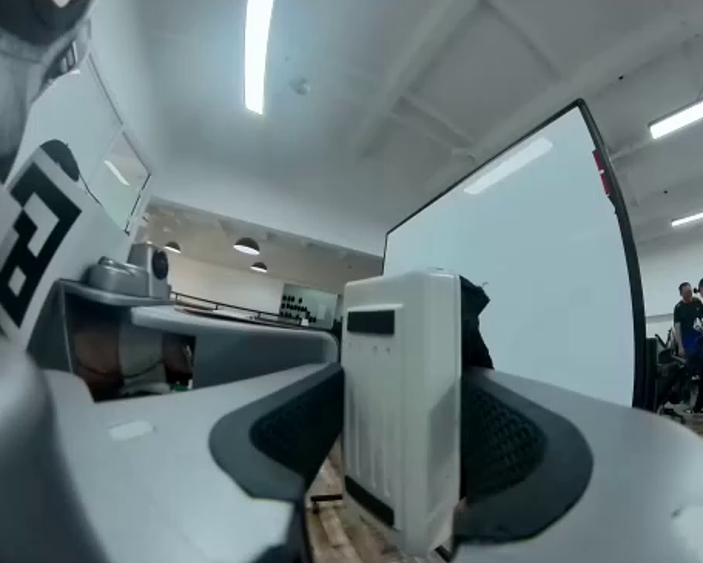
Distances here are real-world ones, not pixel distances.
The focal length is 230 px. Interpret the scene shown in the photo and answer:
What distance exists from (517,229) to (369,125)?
3.165m

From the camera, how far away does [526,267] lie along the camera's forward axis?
50.5 cm

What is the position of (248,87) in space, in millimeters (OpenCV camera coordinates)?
(-1084, -1815, 1773)

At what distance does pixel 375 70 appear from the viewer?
2.209 meters

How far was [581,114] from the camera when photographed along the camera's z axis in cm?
31.4

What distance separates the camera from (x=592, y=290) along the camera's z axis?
330 mm

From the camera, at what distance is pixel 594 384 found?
0.306m

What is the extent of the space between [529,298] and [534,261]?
0.099 m

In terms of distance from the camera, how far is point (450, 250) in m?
0.831

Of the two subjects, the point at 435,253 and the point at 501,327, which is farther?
the point at 435,253

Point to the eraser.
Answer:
(401,401)

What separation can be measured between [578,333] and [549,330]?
0.076 m

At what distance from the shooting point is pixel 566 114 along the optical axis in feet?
1.165

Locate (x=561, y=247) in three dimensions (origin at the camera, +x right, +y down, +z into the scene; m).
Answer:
(0.492, -0.070, 0.405)

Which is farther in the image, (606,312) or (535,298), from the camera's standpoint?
(535,298)

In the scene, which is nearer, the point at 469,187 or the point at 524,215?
the point at 524,215

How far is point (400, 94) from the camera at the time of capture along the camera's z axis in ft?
7.898

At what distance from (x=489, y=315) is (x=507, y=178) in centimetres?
43.8

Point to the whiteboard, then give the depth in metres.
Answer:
[551,276], 0.433 metres
